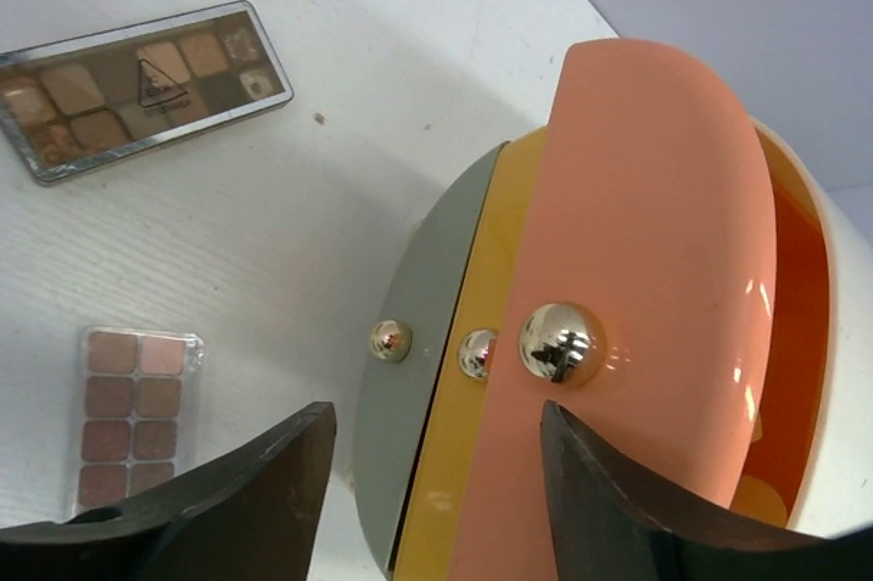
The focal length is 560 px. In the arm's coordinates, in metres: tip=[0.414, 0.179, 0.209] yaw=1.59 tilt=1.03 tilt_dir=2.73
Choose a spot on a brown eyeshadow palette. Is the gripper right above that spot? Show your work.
Brown eyeshadow palette: pixel (91, 101)
Going straight down, the gripper lands at: (249, 381)
Gap right in the picture ≈ -0.075 m
Gap up in the picture ≈ 0.128 m
Picture right, in the arm's axes = (cos(yaw), sin(yaw)) = (cos(1.59), sin(1.59)) = (-0.019, 1.000)
Picture up, in the arm's axes = (-sin(yaw), cos(yaw)) = (-1.000, -0.019)
Move = gap right × picture right + gap up × picture up = -0.075 × (-0.019, 1.000) + 0.128 × (-1.000, -0.019) = (-0.127, -0.077) m
New position = tip + move = (0.414, 0.179) + (-0.127, -0.077) = (0.287, 0.102) m
Length of the move = √((-0.127)² + (-0.077)²) = 0.149 m
Lined up (within 0.02 m)? 0.149 ≥ 0.02, so no
